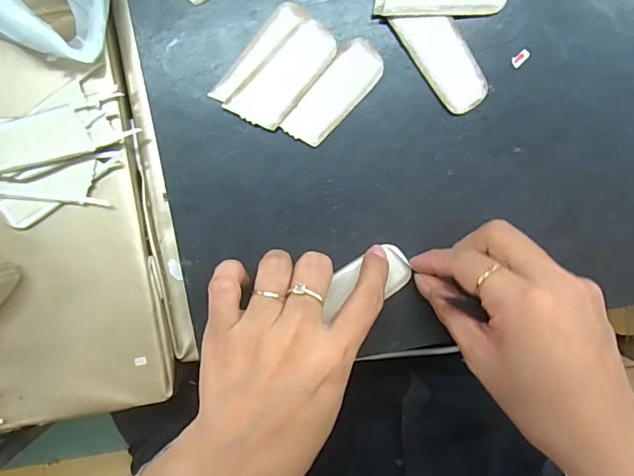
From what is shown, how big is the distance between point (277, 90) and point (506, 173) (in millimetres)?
148

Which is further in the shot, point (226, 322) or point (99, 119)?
point (99, 119)

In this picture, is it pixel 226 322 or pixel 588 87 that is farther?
pixel 588 87

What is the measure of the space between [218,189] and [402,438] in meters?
0.231

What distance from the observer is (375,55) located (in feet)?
0.906

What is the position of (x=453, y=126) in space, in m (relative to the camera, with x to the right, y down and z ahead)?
(0.082, -0.067, 0.283)

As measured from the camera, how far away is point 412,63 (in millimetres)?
279

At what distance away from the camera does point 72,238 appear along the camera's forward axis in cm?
30.2

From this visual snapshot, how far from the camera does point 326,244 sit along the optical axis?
28.9cm

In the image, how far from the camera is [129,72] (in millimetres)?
303

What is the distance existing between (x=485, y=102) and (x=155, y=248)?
22.9cm

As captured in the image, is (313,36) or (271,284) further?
(313,36)

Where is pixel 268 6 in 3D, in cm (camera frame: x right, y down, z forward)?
(-2.9, -13.7, 27.5)

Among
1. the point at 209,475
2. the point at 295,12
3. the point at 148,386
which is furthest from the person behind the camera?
the point at 148,386

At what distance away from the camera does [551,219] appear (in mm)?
291

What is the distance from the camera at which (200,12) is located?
27.6cm

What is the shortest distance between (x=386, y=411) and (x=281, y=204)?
189 millimetres

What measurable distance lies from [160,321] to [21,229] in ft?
0.351

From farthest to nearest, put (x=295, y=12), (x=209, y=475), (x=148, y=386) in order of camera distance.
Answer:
(x=148, y=386)
(x=295, y=12)
(x=209, y=475)

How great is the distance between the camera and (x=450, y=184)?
0.287 meters

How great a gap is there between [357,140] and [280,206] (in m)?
0.062

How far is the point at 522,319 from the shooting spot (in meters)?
0.215

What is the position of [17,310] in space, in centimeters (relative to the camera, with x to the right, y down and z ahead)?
(-20.1, 4.8, 30.8)
